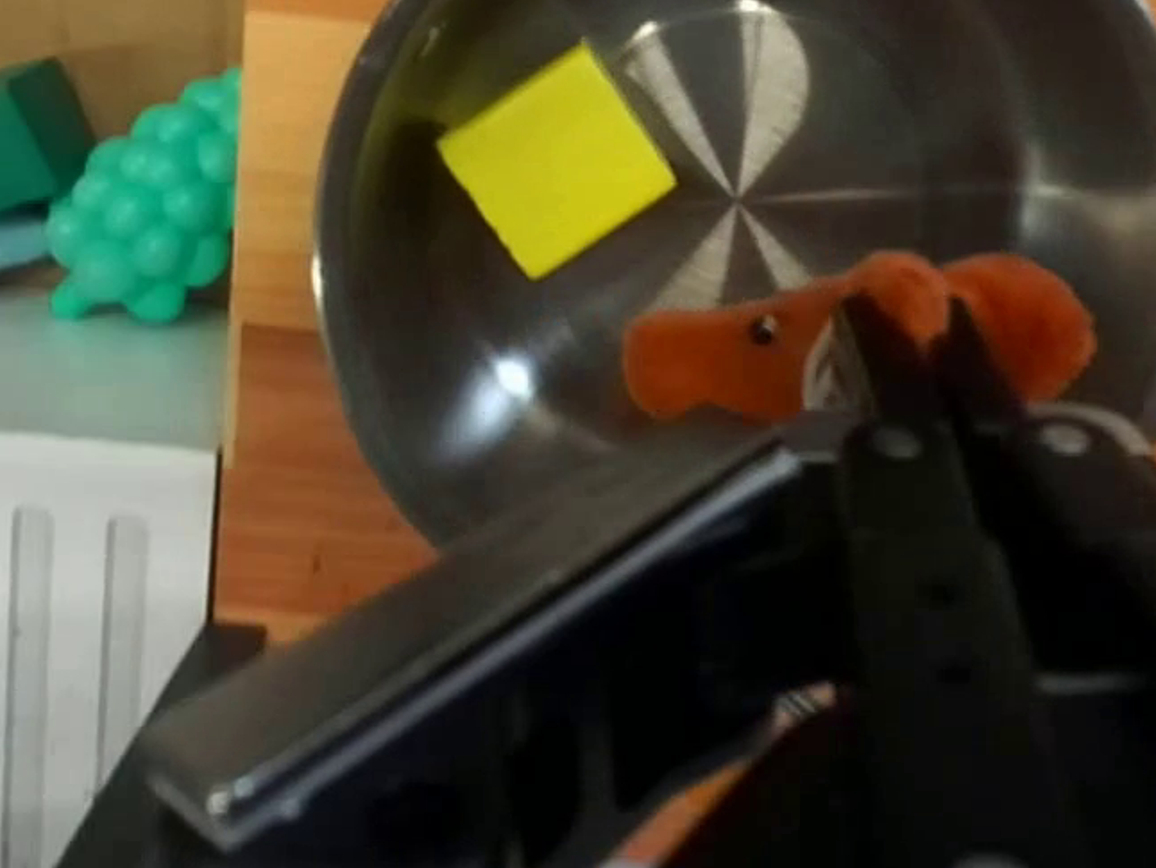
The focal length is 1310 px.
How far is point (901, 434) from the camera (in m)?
0.13
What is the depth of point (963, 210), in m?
0.23
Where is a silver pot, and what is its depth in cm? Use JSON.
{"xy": [868, 27], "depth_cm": 22.5}
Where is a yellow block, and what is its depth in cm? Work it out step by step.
Location: (550, 158)
Endpoints: (481, 213), (630, 114)
Span in the image = √((630 − 481)² + (213 − 114)²) = 179 px
Real span ≈ 3.0 cm
Depth = focal length × real span ÷ span in the image = 1310 × 3.0 ÷ 179 = 22.0 cm
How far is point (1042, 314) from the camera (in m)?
0.17
